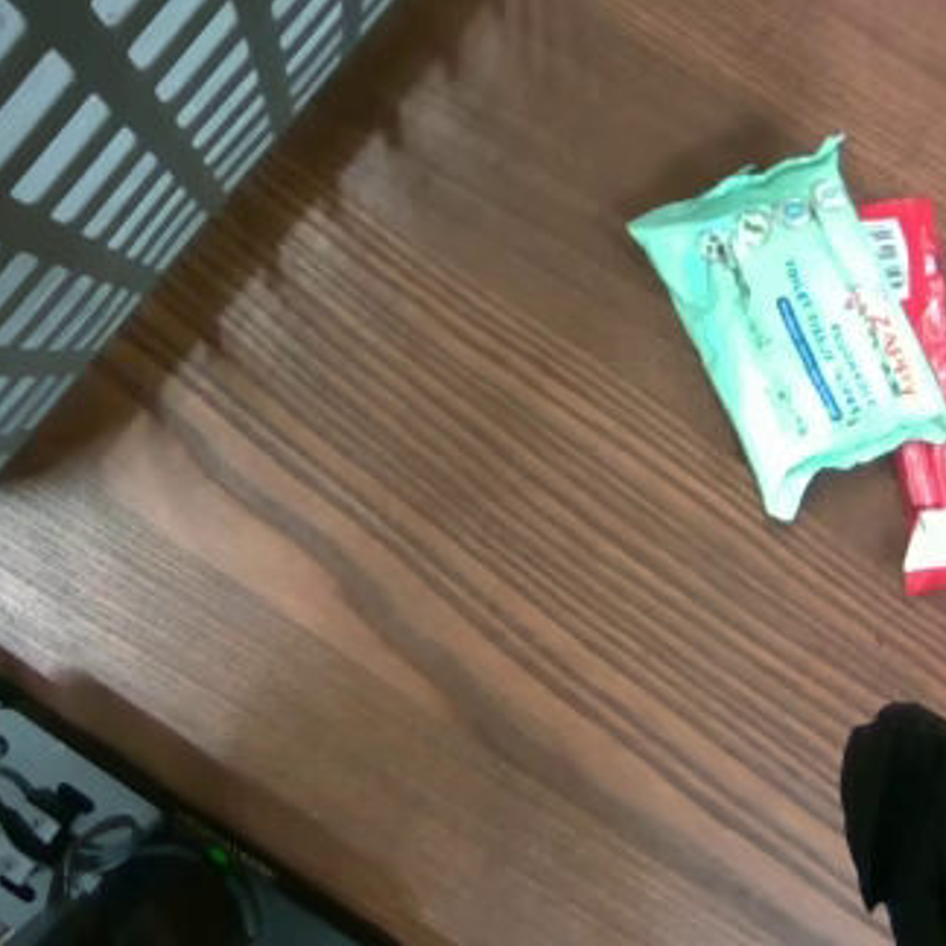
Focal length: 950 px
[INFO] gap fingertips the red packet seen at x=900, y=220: 35.3 centimetres
